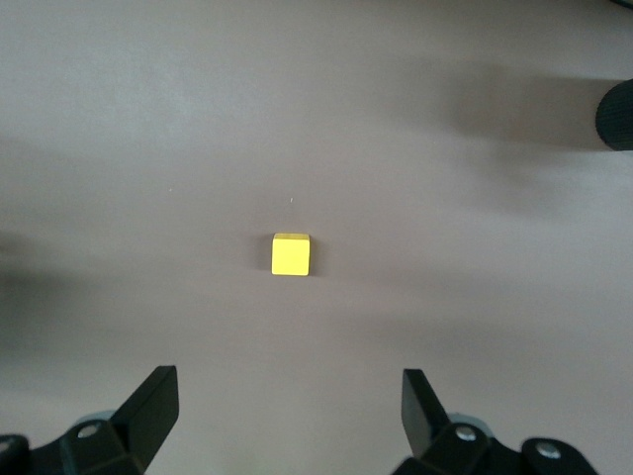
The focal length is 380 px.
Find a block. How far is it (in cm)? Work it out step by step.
Pixel: (291, 253)
Opposite edges: (291, 234), (291, 275)
Size in the image = 275 - 234 = 41 px
Real size ≈ 5.7 cm
Depth = focal length × real size / size in the image = 380 × 5.7 / 41 = 52.8 cm
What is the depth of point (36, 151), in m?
0.54
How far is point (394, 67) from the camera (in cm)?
51.8
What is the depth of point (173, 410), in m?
0.15
